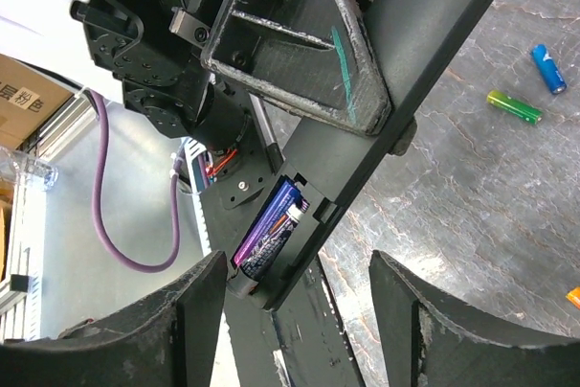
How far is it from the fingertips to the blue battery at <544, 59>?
Distance from the claw tips to the blue battery at <544, 59> is estimated at 26.4 cm.
